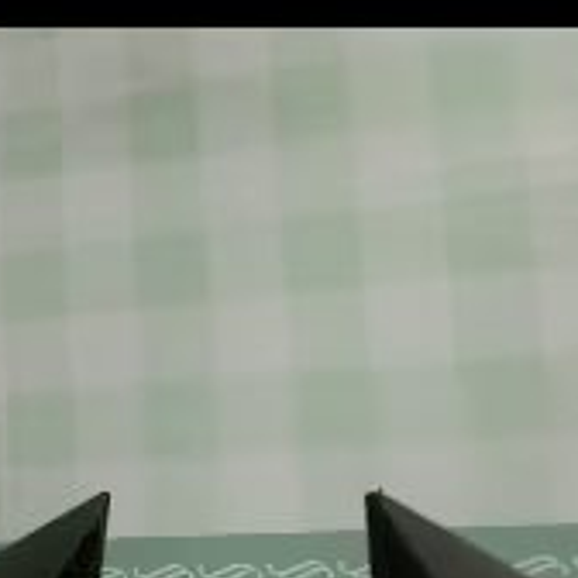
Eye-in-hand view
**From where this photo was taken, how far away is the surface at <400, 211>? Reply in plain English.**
In this image, the depth of the surface at <400, 211> is roughly 0.401 meters.

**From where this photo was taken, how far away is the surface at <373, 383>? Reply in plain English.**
In this image, the depth of the surface at <373, 383> is roughly 0.387 meters.

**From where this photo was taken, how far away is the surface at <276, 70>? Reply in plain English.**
In this image, the depth of the surface at <276, 70> is roughly 0.426 meters.

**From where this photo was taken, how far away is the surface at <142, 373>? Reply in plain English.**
In this image, the depth of the surface at <142, 373> is roughly 0.408 meters.

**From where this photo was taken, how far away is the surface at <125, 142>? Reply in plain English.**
In this image, the depth of the surface at <125, 142> is roughly 0.433 meters.

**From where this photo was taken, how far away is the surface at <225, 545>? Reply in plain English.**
In this image, the depth of the surface at <225, 545> is roughly 0.384 meters.

